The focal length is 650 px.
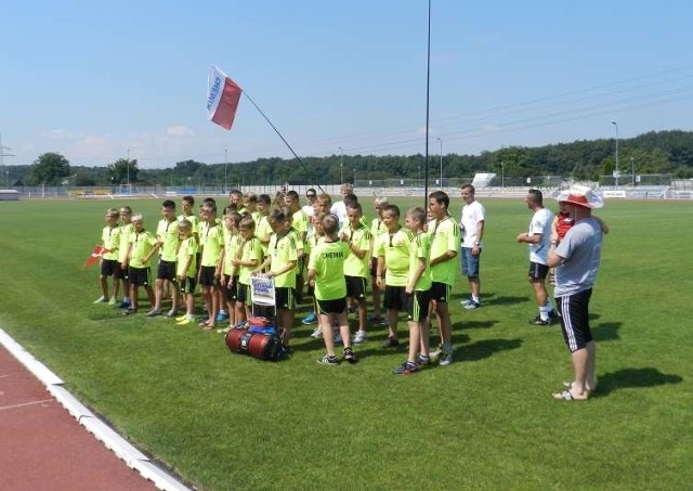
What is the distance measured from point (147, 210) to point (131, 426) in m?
46.2

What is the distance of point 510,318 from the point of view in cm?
998

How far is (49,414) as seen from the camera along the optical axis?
6.11 metres

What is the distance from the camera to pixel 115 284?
12008 millimetres

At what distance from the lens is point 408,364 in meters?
7.16

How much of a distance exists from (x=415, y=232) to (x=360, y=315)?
6.85ft

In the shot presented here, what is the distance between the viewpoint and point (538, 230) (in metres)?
9.30

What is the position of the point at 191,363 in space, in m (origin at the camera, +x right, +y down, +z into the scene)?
(-1.85, 1.40, 7.77)

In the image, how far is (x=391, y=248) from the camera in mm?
7801

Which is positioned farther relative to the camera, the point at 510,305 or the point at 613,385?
the point at 510,305

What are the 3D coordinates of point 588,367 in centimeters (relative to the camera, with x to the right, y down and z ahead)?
(231, 117, 624)

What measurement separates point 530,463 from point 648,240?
19233mm

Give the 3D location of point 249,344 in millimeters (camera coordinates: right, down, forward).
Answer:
(-1172, 1191, 7891)

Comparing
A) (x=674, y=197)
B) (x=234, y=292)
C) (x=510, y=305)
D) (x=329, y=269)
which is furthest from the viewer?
(x=674, y=197)

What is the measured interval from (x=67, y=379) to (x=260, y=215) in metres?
4.61

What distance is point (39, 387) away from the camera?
22.8 feet

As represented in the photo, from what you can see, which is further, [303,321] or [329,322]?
[303,321]

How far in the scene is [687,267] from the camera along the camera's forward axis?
49.6 feet

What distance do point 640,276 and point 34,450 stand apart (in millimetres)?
12287

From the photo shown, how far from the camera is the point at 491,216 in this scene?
1512 inches

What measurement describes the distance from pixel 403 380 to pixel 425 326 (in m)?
0.74

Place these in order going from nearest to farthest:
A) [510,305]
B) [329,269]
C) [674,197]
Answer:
[329,269], [510,305], [674,197]
